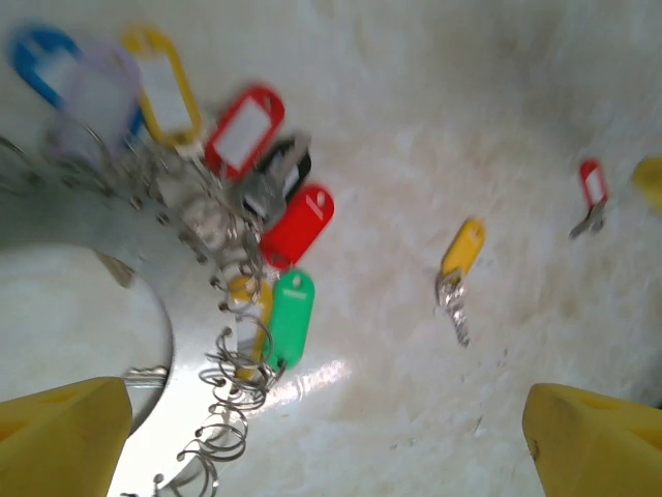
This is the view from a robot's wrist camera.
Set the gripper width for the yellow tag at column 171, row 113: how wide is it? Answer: Maybe 1.9 cm.
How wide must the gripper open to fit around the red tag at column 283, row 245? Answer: About 2.0 cm.
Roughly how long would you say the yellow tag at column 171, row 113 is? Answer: 4.9 cm or so.
